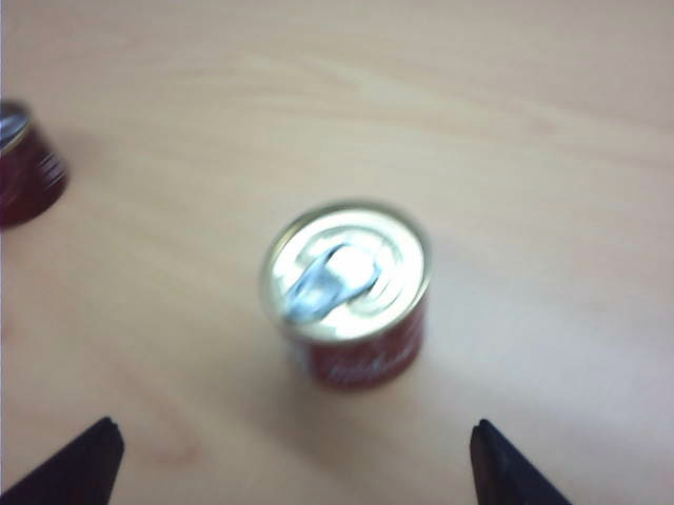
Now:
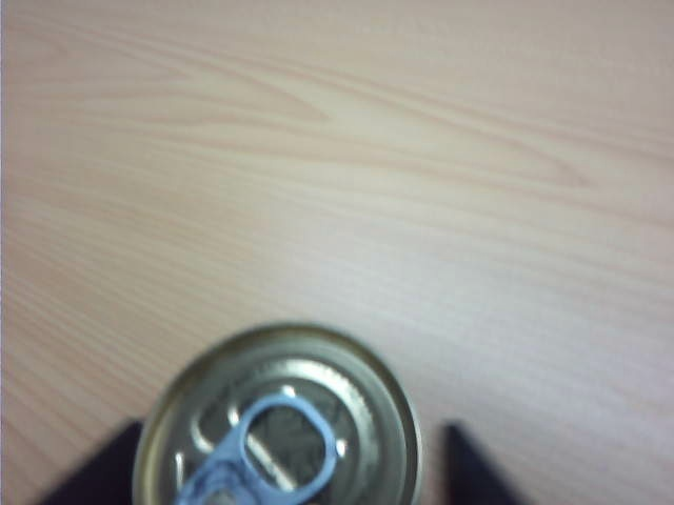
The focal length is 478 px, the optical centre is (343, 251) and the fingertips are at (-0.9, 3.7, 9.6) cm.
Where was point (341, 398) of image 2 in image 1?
[382, 243]
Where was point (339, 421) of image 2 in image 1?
[380, 254]
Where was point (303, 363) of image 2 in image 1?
[358, 226]
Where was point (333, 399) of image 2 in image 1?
[376, 243]
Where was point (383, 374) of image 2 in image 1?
[407, 231]
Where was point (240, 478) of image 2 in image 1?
[323, 280]
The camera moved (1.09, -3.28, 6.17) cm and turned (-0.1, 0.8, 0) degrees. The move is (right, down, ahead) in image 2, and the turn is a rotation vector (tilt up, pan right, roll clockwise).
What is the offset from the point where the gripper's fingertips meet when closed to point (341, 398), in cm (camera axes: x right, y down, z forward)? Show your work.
Match in image 1: (382, 243)
Lens distortion: small
With the camera's turn undone = (382, 243) rotated by (0.1, -0.8, 0) degrees = (375, 242)
Parallax in y = 242 - 398 = -156 px
Pixels from centre = 242 - 251 = -9 px
Depth = (focal length * move down - pixels from centre * move ahead) / parallax = (478 * (-3.28) - (-9) * 6.17) / (-156) = (-1567.84 - (-55.53)) / (-156) = -1512.31 / (-156) = 9.7 cm
Right of the camera = (x - centre x) * depth / focal length = (341 - 343) * 9.7 / 478 = 0.0 cm
Down from the camera = (y - centre y) * depth / focal length = (398 - 251) * 9.7 / 478 = 3.0 cm
From the fingertips = (right, down, depth) - fingertips = (0.0, 3.0, 9.7) - (-0.9, 3.7, 9.6) = (0.9, -0.7, 0.1) cm
Between the fingers? yes
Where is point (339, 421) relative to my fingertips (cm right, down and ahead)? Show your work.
Match in image 1: (380, 254)
Lens distortion: small
With the camera's turn undone = (380, 254) rotated by (0.1, -0.8, 0) degrees = (373, 253)
Parallax in y = 253 - 421 = -168 px
Pixels from centre = 253 - 251 = 2 px
Depth = (focal length * move down - pixels from centre * move ahead) / parallax = (478 * (-3.28) - 2 * 6.17) / (-168) = (-1567.84 - 12.34) / (-168) = -1580.18 / (-168) = 9.4 cm
Right of the camera = (x - centre x) * depth / focal length = (339 - 343) * 9.4 / 478 = -0.1 cm
Down from the camera = (y - centre y) * depth / focal length = (421 - 251) * 9.4 / 478 = 3.3 cm
From the fingertips = (right, down, depth) - fingertips = (-0.1, 3.3, 9.4) - (-0.9, 3.7, 9.6) = (0.8, -0.4, -0.2) cm
Between the fingers? yes
